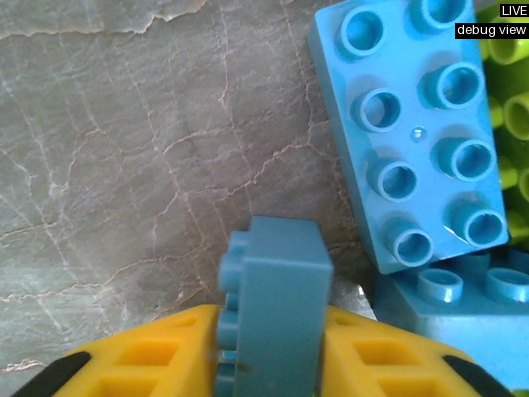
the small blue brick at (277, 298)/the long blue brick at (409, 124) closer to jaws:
The small blue brick
